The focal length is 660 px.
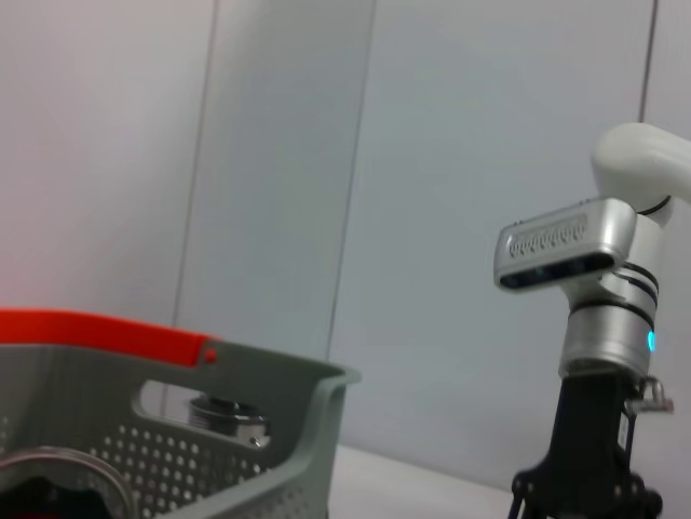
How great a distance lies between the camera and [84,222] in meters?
0.534

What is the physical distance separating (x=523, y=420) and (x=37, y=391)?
0.637 meters

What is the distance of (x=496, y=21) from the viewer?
3.110ft

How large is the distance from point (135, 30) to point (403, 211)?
51.4 centimetres

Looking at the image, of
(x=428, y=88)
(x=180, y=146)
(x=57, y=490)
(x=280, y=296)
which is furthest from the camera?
(x=428, y=88)

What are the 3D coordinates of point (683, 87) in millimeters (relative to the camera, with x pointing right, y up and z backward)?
(437, 225, -842)

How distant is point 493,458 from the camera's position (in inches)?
35.45

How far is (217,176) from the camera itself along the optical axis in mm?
695

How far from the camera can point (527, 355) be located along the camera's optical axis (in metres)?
0.898

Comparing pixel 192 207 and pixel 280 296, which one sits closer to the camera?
pixel 192 207

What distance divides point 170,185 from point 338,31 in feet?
1.391

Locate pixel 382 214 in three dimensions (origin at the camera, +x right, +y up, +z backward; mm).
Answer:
(67, 75, -998)

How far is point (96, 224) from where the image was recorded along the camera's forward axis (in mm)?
546

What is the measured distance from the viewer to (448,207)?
3.150 ft

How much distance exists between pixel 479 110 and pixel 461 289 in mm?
259

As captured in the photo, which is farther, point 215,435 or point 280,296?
point 280,296

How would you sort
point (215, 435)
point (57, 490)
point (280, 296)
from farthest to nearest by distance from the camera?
point (280, 296)
point (215, 435)
point (57, 490)

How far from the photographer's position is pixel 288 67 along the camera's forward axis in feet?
2.655

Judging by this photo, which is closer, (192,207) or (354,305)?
(192,207)

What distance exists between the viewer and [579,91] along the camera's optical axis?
0.899 metres

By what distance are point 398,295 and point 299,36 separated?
390 millimetres

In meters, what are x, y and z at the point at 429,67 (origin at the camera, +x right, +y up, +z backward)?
(0.134, 0.292, -0.983)

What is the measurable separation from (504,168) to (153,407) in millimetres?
578
